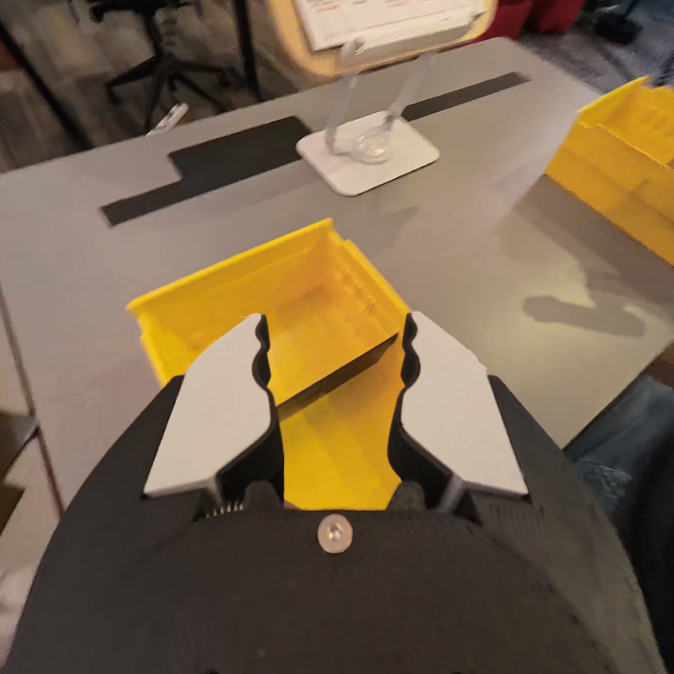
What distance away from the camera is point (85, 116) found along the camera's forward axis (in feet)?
5.091

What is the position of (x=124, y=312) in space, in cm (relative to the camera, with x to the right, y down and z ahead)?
(-26.9, -3.1, 35.7)

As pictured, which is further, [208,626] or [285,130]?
[285,130]

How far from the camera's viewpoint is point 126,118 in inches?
61.78

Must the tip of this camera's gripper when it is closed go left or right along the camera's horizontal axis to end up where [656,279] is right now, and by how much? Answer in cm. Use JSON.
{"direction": "right", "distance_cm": 49.8}

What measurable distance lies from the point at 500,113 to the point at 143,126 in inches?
71.55

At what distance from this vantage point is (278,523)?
50 millimetres

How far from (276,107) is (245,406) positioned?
2.231 ft

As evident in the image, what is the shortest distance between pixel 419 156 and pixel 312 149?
197 mm

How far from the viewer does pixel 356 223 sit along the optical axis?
0.447 metres

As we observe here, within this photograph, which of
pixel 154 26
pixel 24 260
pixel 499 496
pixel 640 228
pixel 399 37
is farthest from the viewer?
pixel 154 26

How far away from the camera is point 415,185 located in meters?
0.493

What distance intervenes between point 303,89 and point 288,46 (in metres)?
1.997

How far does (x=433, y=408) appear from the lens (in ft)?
0.253

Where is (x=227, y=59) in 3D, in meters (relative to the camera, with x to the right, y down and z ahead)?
(-0.736, -1.867, 1.902)

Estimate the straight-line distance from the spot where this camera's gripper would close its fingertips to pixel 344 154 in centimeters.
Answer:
48.5

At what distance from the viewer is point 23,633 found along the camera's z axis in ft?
0.137

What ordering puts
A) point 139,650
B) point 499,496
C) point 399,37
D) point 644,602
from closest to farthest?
point 139,650
point 499,496
point 644,602
point 399,37

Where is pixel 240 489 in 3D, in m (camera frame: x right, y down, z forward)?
(-0.023, 0.036, 0.067)

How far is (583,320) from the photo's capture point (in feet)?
1.310

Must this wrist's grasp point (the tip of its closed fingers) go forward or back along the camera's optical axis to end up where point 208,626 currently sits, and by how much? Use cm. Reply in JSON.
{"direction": "back", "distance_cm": 10.3}

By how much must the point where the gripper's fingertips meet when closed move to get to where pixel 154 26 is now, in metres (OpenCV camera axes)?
(-0.831, -1.405, 1.146)

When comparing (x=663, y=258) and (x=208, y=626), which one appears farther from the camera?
(x=663, y=258)

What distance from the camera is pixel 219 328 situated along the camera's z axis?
33.6 centimetres

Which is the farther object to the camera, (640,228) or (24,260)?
(640,228)

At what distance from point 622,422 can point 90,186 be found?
0.829 metres

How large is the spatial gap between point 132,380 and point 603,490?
538 mm
